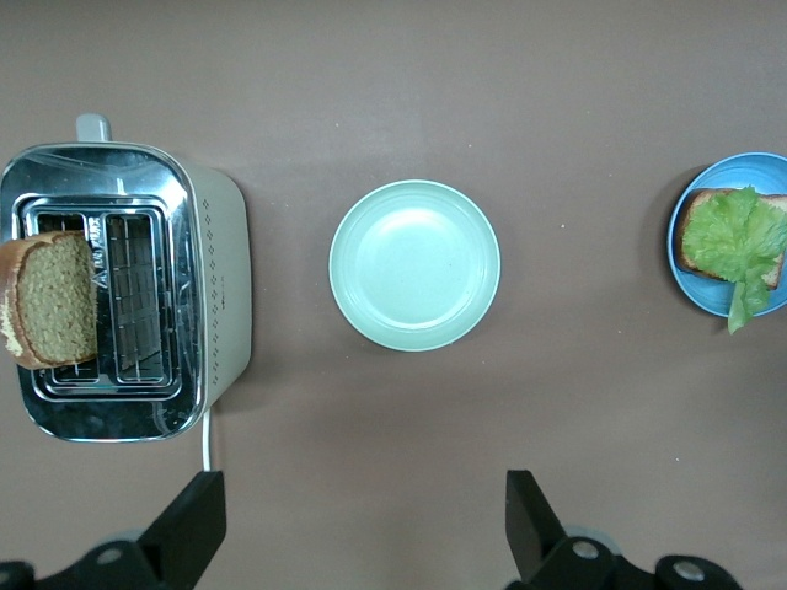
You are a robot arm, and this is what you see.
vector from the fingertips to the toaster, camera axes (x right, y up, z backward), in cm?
-18.0, 12.8, -21.6

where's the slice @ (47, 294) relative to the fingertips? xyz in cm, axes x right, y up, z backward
-25.5, 6.7, -19.3

